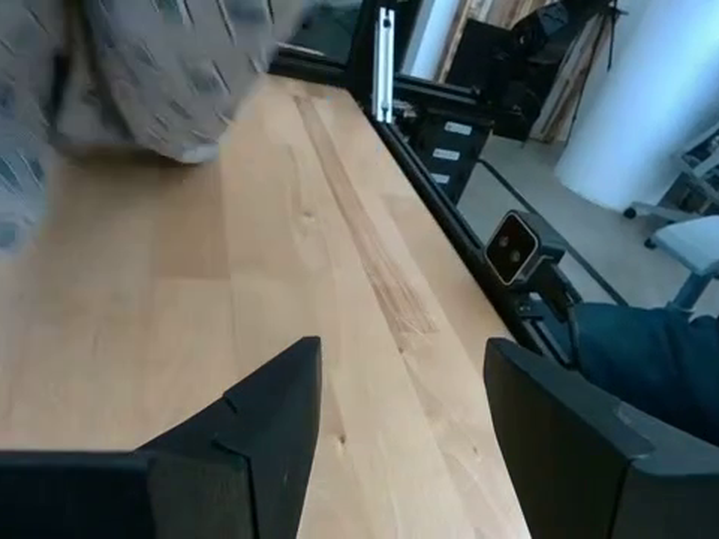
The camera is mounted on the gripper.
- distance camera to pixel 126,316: 9.8 in
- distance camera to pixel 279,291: 11.9 in
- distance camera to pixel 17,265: 10.1 in
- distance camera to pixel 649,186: 116.4 in
